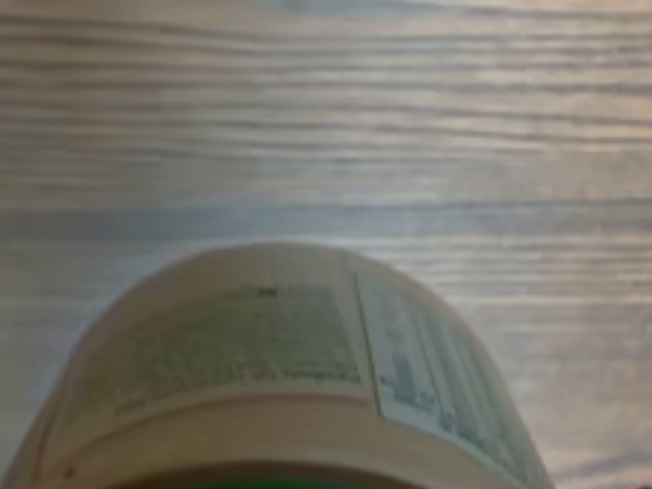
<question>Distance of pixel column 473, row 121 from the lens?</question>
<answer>Approximately 27.6 cm.</answer>
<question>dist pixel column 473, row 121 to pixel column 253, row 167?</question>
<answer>About 6.6 cm apart.</answer>
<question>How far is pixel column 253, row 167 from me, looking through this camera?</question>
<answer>Estimated at 27.4 cm.</answer>
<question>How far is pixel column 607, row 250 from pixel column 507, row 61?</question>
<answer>About 7.0 cm, straight-line.</answer>
